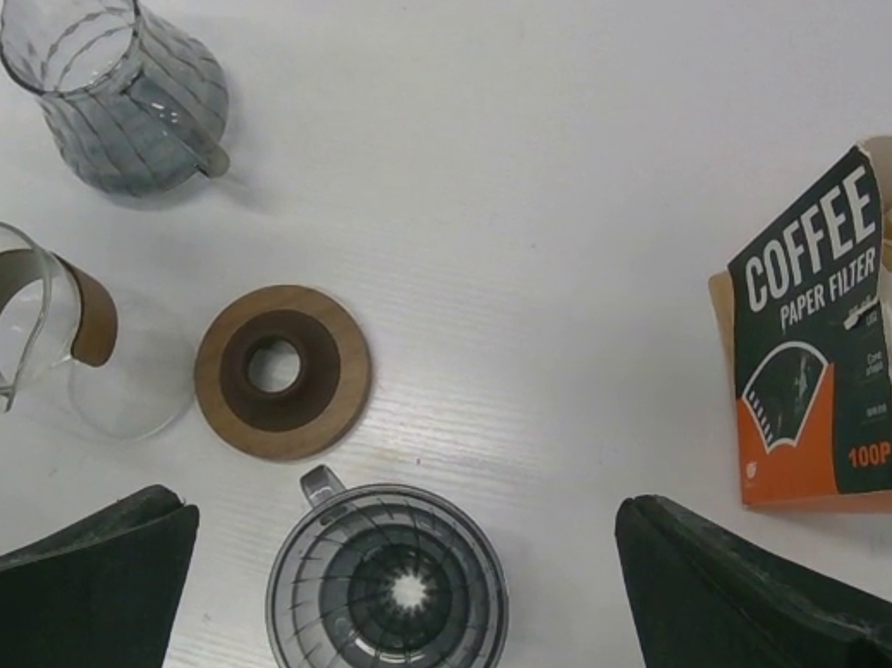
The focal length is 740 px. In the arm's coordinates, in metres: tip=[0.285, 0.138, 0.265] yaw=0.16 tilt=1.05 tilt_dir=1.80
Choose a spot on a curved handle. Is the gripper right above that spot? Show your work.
Curved handle: pixel (145, 93)
Going straight down, the gripper lands at: (460, 521)
Error right in the picture ≈ -0.159 m
Error up in the picture ≈ 0.217 m
Picture right, in the arm's axes = (cos(yaw), sin(yaw)) = (cos(0.16), sin(0.16)) = (0.987, 0.159)
Picture up, in the arm's axes = (-sin(yaw), cos(yaw)) = (-0.159, 0.987)
Move = error right × picture right + error up × picture up = -0.159 × (0.987, 0.159) + 0.217 × (-0.159, 0.987) = (-0.191, 0.189) m
New position = tip + move = (0.285, 0.138) + (-0.191, 0.189) = (0.094, 0.327) m
Distance to move = √((-0.191)² + 0.189²) = 0.269 m
Lined up (within 0.02 m)? 0.269 ≥ 0.02, so no
